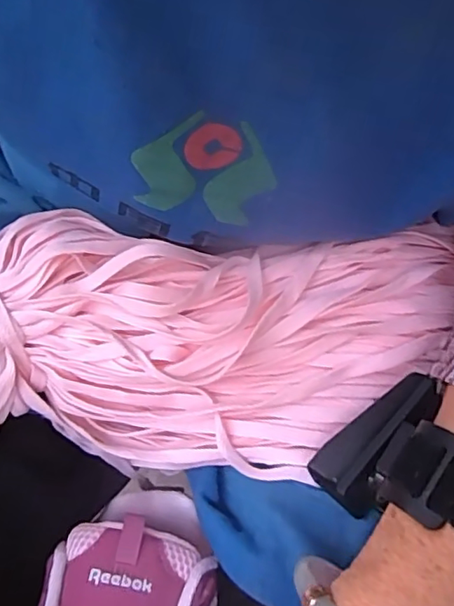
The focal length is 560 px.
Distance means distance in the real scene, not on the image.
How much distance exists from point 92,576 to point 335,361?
6.17 inches

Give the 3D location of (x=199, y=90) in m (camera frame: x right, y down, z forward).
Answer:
(-0.011, -0.082, 0.210)

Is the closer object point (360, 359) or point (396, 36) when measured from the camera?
point (396, 36)

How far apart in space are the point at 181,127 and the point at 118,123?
0.087ft

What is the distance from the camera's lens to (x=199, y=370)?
280mm

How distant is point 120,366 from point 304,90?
15.9 centimetres

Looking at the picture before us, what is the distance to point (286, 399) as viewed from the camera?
0.290 m

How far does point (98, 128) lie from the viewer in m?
0.235

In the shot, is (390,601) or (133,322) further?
(133,322)

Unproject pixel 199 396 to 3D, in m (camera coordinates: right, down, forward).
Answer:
(-0.015, 0.048, 0.304)

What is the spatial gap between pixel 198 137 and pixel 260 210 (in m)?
0.053

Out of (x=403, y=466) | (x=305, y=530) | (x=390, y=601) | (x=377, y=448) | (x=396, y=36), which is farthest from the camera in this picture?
(x=305, y=530)

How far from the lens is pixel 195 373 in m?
0.278

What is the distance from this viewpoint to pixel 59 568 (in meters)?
0.288

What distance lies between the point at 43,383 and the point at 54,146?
0.398ft

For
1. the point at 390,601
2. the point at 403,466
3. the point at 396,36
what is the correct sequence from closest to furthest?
the point at 396,36
the point at 390,601
the point at 403,466

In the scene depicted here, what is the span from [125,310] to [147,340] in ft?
0.061

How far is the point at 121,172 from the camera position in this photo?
0.838 feet

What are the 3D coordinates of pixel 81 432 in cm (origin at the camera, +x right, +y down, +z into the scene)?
(-7.8, 6.8, 30.4)

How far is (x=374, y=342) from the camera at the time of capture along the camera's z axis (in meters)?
0.293

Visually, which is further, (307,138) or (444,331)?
(444,331)

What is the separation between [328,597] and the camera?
0.700 ft

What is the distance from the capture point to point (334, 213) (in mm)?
272
